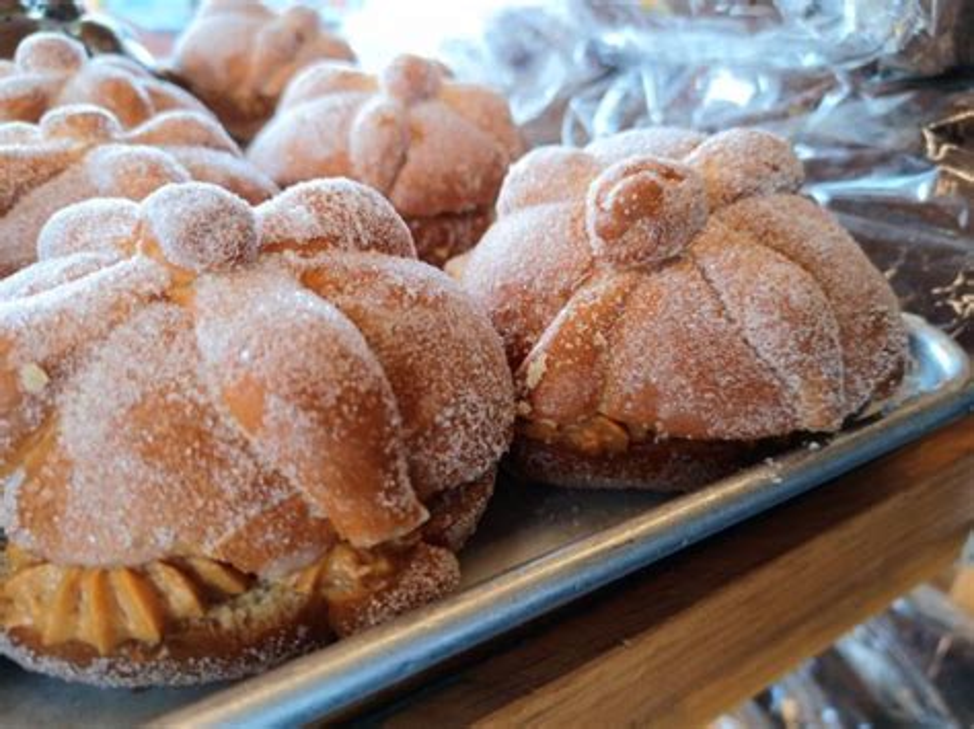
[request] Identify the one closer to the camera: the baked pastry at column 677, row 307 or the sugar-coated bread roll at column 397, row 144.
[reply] the baked pastry
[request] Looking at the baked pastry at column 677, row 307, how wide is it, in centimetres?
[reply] roughly 13 cm
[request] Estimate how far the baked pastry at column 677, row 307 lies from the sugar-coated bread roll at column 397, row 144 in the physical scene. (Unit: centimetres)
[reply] roughly 18 cm
